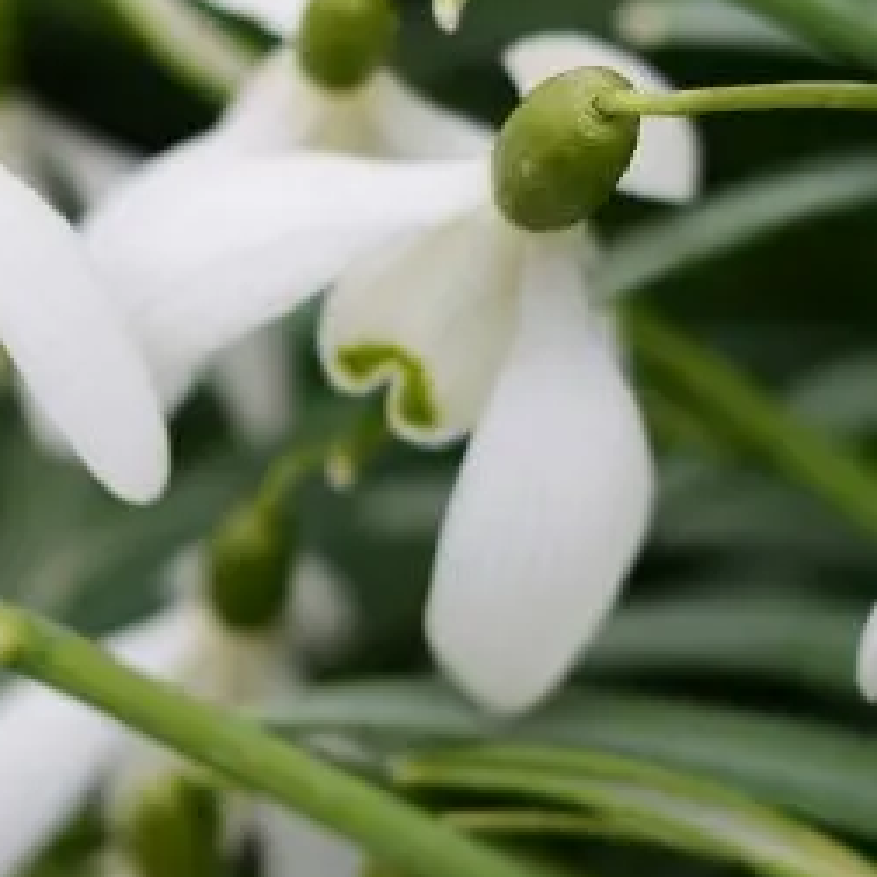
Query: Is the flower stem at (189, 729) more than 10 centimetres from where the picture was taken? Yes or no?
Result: Yes.
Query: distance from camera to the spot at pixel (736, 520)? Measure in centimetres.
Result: 31.7 centimetres.
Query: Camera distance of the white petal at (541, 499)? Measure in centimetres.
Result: 25.4 centimetres.
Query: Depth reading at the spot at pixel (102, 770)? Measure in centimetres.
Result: 28.9 centimetres.
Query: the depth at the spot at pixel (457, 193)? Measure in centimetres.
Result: 25.3 centimetres.
